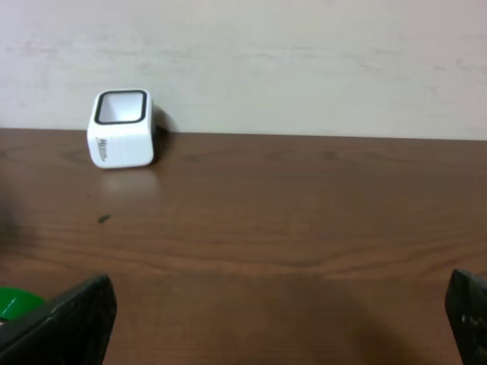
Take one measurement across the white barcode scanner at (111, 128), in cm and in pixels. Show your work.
True size ~ 9.0 cm
Edges: (87, 128), (153, 128)
Apparent size = 153 - 87 = 66 px
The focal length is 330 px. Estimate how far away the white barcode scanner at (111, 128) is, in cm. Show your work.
Distance = focal length * true size / apparent size = 330 * 9.0 / 66 = 45.0 cm
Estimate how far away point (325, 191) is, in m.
0.45
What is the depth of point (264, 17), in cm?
51.6
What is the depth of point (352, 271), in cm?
32.3
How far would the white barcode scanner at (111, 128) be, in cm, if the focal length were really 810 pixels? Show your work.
Distance = focal length * true size / apparent size = 810 * 9.0 / 66 = 110.5 cm
